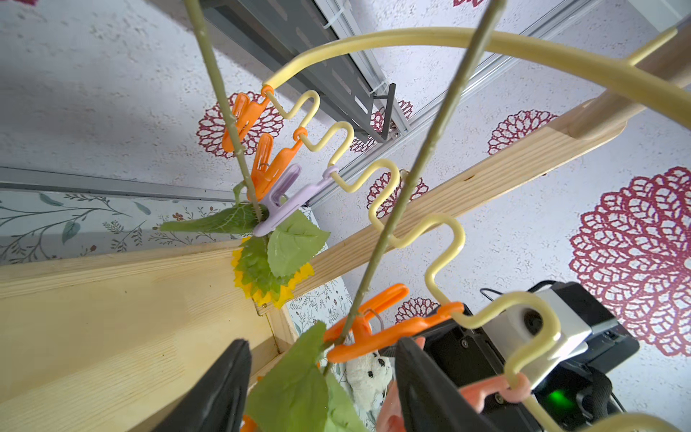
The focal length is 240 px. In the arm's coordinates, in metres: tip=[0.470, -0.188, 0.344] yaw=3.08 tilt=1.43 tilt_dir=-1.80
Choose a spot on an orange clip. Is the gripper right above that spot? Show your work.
Orange clip: at (370, 342)
Where the gripper would land: below the image
Gap right in the image ≈ 0.032 m
Gap up in the image ≈ 0.013 m
Image right, in the arm's axes = (cos(yaw), sin(yaw)) = (cos(3.08), sin(3.08)) = (-0.998, 0.062)
Image up, in the arm's axes = (-sin(yaw), cos(yaw)) = (-0.062, -0.998)
Move = gap right * image right + gap up * image up = 0.032 * (-0.998, 0.062) + 0.013 * (-0.062, -0.998) = (-0.033, -0.011) m
Goal = tip + move = (0.470, -0.188) + (-0.033, -0.011) = (0.437, -0.199) m
Length of the move = sqrt((-0.033)^2 + (-0.011)^2) = 0.035 m
Lined up (within 0.02 m)? 0.035 >= 0.02, so no
